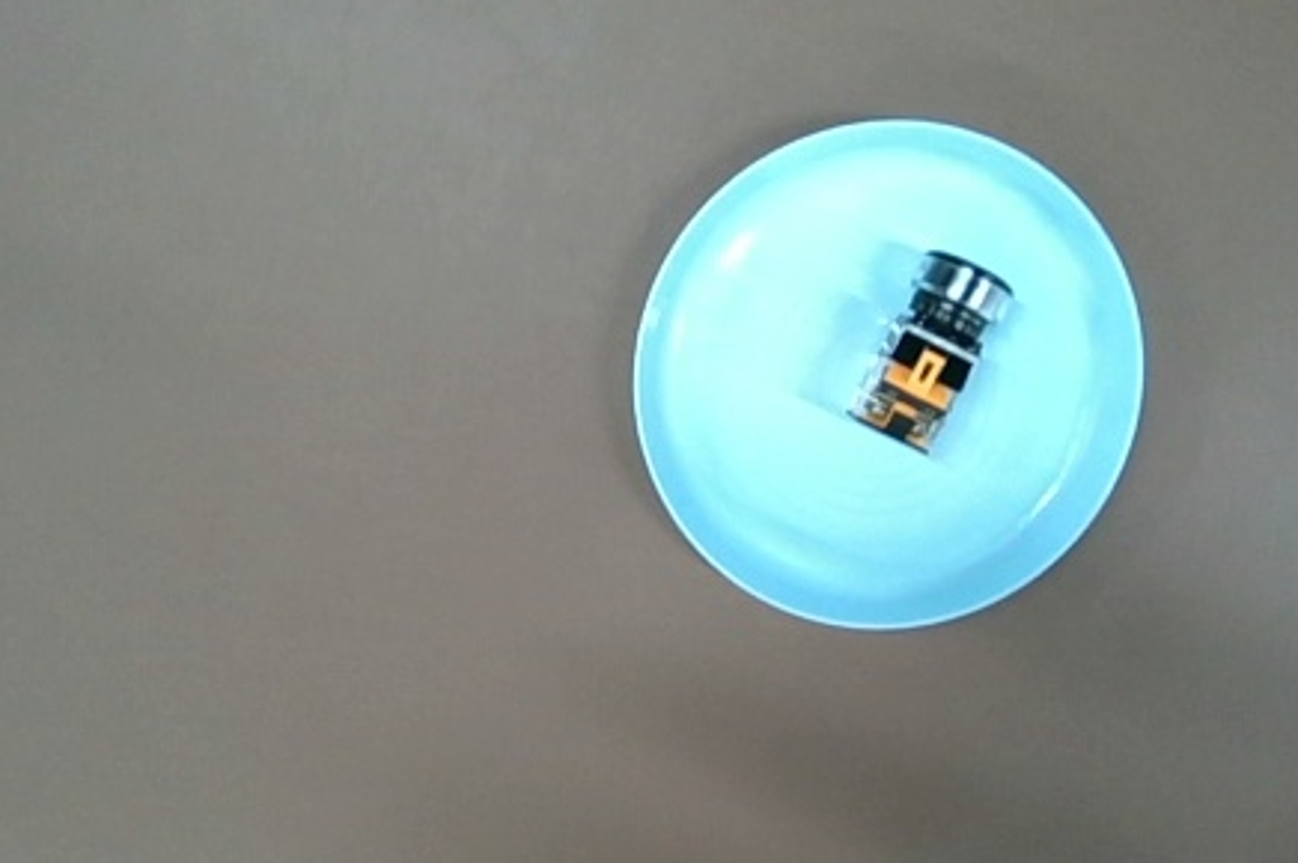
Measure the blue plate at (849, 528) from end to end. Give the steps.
True span ≈ 18.4 cm
Endpoints: (635, 374), (1141, 374)
Apparent span = 1141 − 635 = 506 px
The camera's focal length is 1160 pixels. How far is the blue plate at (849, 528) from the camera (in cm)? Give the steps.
Distance from the camera = focal length × true span / apparent span = 1160 × 18.4 / 506 = 42.2 cm
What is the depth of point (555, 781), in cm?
48.2
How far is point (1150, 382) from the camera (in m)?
0.434
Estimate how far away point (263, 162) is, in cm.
43.5
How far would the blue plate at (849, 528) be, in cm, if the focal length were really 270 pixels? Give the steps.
Distance from the camera = focal length × true span / apparent span = 270 × 18.4 / 506 = 9.8 cm
